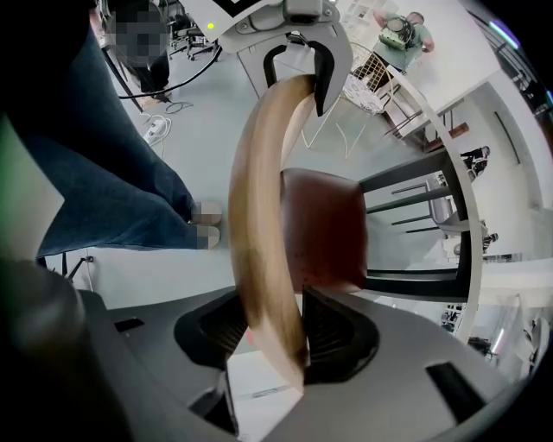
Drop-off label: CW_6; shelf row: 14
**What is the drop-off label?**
CW_6

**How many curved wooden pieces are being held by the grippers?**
There is one curved wooden piece.

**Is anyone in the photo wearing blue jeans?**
Yes, someone on the left.

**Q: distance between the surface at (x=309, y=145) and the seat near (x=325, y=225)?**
34.0 inches.

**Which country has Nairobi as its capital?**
Kenya

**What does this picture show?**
A robot gripper holds a curved piece of wood above a chair with a reddish-brown seat, while another gripper holds its far end and people are nearby in a bright room.

